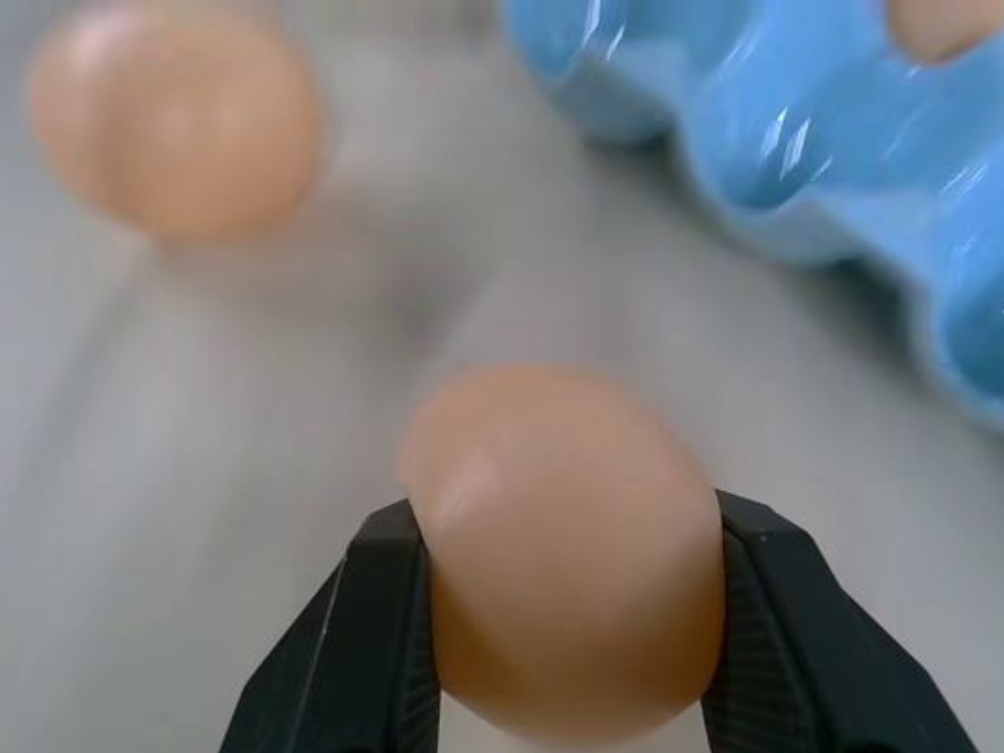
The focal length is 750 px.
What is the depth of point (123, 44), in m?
0.118
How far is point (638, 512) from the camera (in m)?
0.076
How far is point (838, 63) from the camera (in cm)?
14.1
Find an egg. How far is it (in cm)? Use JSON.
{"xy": [568, 519], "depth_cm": 7.5}
